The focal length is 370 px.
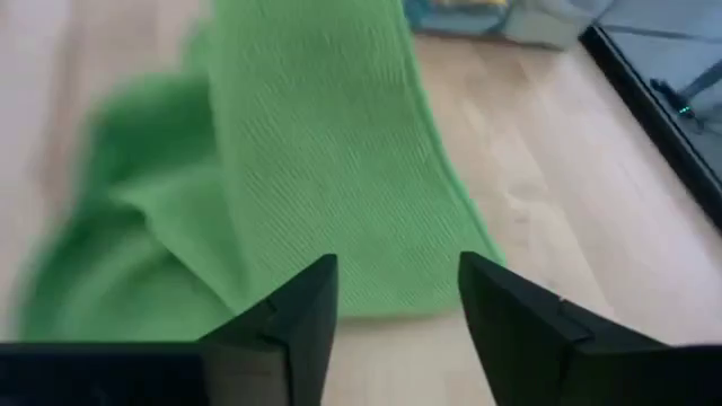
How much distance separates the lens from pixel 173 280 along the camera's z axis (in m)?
0.19

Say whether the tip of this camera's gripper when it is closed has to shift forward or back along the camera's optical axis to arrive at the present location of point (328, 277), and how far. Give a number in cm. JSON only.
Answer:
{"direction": "back", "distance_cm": 2.2}

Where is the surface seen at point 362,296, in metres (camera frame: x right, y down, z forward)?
(0.000, 0.050, 0.201)

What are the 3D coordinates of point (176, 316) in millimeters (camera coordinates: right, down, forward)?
(-93, 55, 180)

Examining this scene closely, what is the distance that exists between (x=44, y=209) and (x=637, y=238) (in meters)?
0.40

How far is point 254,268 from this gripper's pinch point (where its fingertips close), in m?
0.10

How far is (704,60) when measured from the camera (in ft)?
8.22

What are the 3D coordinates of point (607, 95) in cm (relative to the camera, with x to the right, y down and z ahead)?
(25.8, -11.6, 38.2)

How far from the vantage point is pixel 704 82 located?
213.6 centimetres

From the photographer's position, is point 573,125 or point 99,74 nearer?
point 99,74

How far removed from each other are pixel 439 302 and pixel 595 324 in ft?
0.51

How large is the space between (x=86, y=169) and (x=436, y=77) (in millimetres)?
267

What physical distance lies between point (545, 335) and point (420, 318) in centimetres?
15.5

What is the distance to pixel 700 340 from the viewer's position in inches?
10.18

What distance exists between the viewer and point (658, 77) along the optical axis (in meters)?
2.23

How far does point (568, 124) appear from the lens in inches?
13.36

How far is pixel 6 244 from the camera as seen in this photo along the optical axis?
17.6cm

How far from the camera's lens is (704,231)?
317 millimetres

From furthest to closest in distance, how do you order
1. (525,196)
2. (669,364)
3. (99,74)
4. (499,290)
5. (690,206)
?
(690,206) > (525,196) > (99,74) > (499,290) > (669,364)

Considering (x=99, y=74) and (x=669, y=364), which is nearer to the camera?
(x=669, y=364)

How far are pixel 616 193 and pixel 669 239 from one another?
0.06 meters

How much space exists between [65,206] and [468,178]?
0.25m

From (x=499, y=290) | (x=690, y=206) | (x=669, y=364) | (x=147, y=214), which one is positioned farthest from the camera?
(x=690, y=206)

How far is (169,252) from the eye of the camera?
7.61 inches

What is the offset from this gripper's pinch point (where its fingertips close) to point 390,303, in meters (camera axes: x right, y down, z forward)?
(0.005, 0.037, 0.097)

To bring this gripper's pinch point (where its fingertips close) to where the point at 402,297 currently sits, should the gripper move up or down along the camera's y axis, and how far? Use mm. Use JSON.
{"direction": "down", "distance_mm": 34}

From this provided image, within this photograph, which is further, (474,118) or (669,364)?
(474,118)
